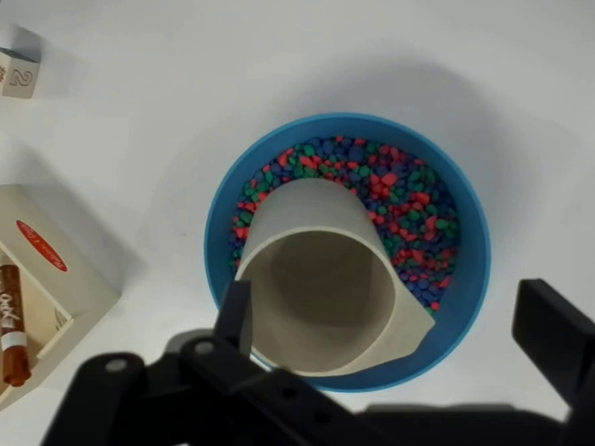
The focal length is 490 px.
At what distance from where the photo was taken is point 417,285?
319mm

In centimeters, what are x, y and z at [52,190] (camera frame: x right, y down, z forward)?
(-20.7, -2.7, 41.6)

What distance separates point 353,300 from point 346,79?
6.11 inches

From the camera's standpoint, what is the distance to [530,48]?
0.315 meters

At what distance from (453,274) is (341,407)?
0.790 feet

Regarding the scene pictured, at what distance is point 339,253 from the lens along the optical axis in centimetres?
32.7

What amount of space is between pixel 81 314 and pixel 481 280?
0.287m

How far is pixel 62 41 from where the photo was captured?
388mm

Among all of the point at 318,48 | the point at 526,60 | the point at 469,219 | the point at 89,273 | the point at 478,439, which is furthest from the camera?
the point at 89,273

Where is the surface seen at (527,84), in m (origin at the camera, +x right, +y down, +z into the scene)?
(0.147, -0.088, 0.319)

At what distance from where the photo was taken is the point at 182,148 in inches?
15.04

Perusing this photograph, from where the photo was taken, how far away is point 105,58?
38.3cm

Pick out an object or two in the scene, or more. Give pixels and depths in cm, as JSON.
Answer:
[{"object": "tapered cup", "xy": [323, 290], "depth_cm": 31.2}, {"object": "square tan wooden box", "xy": [9, 206], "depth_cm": 39.4}, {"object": "round bowl", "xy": [471, 252], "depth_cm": 29.5}, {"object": "slim brown marker", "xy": [11, 310], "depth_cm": 39.3}]

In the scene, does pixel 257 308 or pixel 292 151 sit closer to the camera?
pixel 257 308

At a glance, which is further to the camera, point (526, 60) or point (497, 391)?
point (497, 391)

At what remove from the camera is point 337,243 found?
32.8 cm

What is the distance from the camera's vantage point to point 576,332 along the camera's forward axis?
126 mm

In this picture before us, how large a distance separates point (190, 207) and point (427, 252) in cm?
18.6
